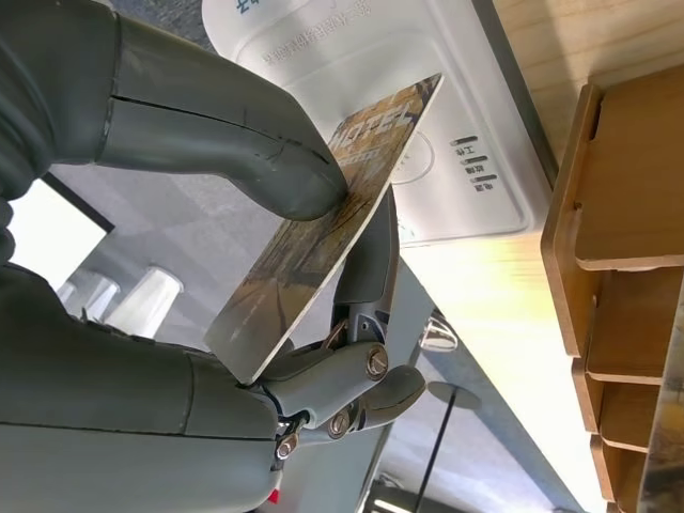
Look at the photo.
Estimate how far from the lens the spot at (682, 188) is. Tell me briefly.
Approximately 107 mm.
Depth comparison between the spot at (477, 262) and the spot at (657, 447): which is farther? Tell me briefly.
The spot at (477, 262) is the farther one.
Quick sanity check: the spot at (644, 128) more than 56 mm out from the camera?
Yep.
